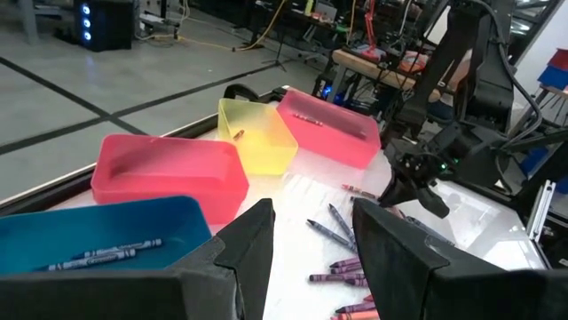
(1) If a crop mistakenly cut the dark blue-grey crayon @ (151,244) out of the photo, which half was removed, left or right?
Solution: Left
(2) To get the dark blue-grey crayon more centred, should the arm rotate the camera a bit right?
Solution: No
